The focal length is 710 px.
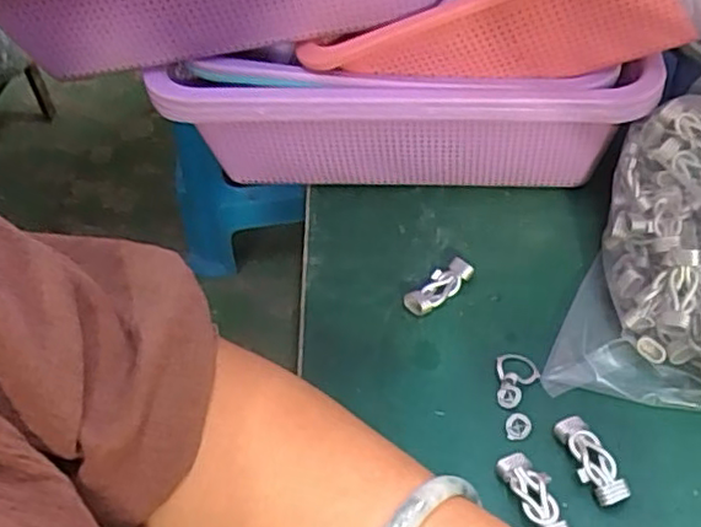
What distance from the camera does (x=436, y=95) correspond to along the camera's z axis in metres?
0.395

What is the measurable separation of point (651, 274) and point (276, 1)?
246 millimetres

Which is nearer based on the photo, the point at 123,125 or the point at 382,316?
the point at 382,316

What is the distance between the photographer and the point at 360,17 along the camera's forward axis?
1.303 ft

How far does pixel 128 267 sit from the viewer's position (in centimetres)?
32.1

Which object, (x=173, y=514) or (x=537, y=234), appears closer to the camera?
(x=173, y=514)

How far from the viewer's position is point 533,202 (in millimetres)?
461

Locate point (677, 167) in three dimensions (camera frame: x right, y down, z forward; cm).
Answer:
(17.7, -5.2, 36.8)

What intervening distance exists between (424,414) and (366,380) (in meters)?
0.036

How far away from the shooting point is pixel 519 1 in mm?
348

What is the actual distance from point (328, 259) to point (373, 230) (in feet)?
0.123

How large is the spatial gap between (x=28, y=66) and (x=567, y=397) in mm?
1690

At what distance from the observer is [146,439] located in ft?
0.900

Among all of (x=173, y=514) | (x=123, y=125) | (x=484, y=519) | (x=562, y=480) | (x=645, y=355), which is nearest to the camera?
(x=484, y=519)

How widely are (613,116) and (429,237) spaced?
130 mm

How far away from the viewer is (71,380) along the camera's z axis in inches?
9.43

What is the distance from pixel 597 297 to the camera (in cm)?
39.8

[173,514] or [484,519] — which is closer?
[484,519]

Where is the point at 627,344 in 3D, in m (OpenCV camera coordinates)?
(0.148, 0.043, 0.361)

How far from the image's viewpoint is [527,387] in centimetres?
35.4

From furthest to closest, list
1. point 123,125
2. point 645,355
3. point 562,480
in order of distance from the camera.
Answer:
point 123,125 → point 645,355 → point 562,480

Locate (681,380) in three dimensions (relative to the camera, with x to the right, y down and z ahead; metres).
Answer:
(0.170, 0.060, 0.343)

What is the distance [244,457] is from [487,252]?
215 millimetres
